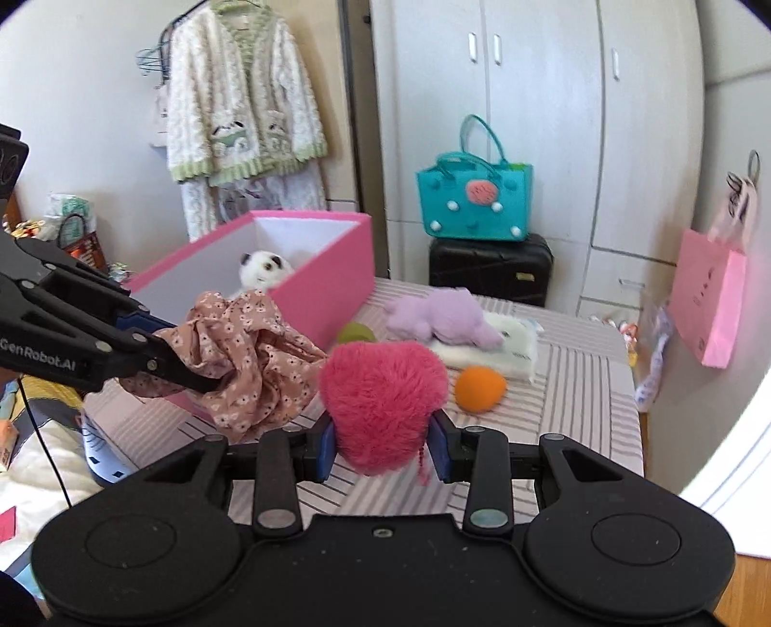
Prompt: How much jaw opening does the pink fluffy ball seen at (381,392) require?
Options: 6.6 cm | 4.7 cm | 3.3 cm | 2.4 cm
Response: 4.7 cm

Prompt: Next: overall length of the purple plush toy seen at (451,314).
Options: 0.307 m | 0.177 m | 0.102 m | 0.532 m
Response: 0.102 m

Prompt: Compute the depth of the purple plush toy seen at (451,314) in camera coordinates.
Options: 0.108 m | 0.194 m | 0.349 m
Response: 0.349 m

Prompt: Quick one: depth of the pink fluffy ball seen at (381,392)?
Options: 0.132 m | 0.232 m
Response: 0.132 m

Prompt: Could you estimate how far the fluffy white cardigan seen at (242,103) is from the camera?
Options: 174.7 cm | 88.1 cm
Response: 88.1 cm

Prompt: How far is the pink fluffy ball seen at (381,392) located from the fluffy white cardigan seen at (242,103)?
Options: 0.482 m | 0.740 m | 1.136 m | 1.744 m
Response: 1.136 m

